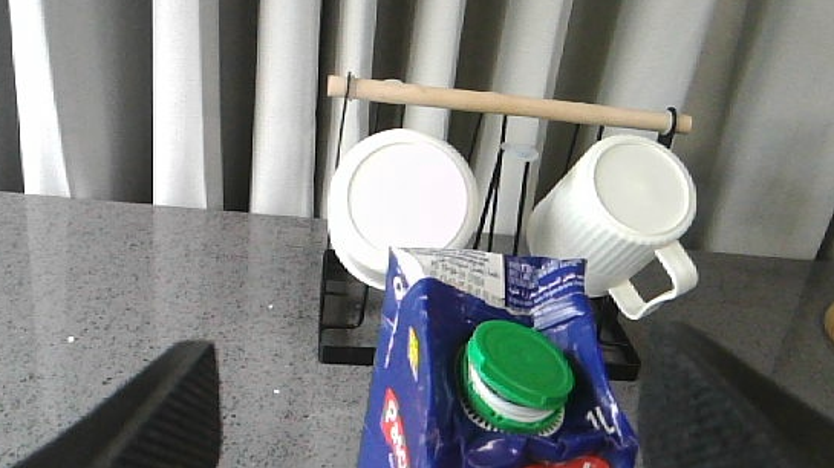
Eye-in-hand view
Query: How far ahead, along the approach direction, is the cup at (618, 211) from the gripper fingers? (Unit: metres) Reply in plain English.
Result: About 0.32 meters along the axis.
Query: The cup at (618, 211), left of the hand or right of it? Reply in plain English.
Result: From what I can see, right.
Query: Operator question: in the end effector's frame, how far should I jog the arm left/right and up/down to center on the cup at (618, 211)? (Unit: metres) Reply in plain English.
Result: Shift 0.11 meters to the right and 0.09 meters down.
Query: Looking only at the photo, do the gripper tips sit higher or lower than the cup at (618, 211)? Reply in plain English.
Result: The gripper tips are lower in the photo.
